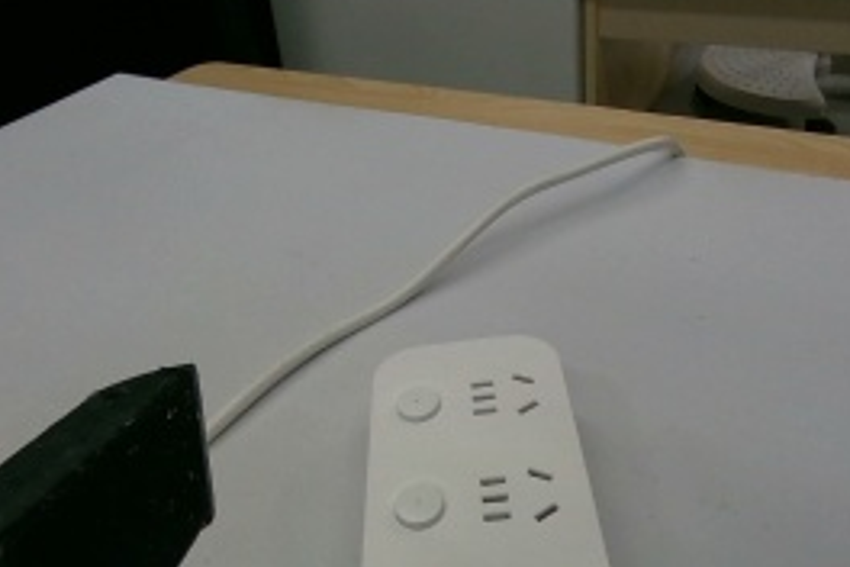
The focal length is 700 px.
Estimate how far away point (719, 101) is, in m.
1.983
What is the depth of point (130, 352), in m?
0.325
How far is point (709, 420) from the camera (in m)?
0.259
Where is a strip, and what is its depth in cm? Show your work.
Position in the image: (497, 546)
Edges: (365, 529), (600, 529)
Size in the image = 600 − 365 = 235 px
Real size ≈ 6.6 cm
Distance from the camera = focal length × real size / size in the image = 700 × 6.6 / 235 = 19.7 cm
